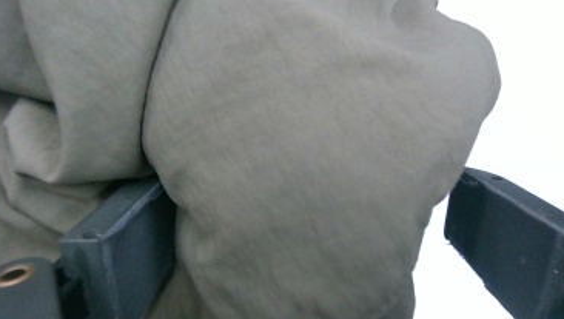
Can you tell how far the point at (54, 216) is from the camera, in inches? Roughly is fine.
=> ~3 in.
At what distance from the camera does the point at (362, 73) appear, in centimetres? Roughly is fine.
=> ~7 cm.
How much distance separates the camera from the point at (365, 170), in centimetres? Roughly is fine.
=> ~6 cm.
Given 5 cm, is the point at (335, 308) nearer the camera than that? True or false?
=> False.
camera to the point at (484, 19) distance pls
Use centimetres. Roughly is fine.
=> ~27 cm.
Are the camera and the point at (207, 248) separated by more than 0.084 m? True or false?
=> False.
